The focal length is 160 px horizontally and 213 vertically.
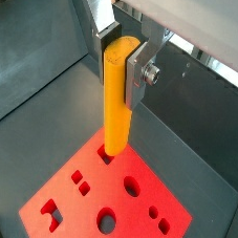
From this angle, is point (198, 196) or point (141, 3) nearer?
point (141, 3)

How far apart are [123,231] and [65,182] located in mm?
130

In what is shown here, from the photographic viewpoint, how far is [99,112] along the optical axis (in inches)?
18.33

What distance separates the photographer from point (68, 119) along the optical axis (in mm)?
449

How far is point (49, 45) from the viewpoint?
0.491 m

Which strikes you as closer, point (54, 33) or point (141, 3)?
point (141, 3)

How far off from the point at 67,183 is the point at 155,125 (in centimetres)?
25.8

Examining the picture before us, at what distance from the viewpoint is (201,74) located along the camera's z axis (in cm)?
35.1

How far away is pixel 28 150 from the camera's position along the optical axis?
0.401 metres

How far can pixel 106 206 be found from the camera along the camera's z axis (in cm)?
30.4

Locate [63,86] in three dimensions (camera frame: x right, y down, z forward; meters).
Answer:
(-0.174, -0.076, 0.505)

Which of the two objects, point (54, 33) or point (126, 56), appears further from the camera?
point (54, 33)

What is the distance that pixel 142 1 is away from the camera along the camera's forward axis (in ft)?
0.253

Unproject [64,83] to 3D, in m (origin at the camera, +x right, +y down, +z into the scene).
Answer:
(-0.173, -0.085, 0.512)

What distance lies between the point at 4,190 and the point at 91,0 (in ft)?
1.261

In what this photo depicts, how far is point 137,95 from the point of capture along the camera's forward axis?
13.5 centimetres

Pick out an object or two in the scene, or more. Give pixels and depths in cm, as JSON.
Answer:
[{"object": "block", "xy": [81, 202], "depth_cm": 30.5}, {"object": "peg", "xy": [119, 97], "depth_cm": 13.9}]

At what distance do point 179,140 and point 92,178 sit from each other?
244 mm
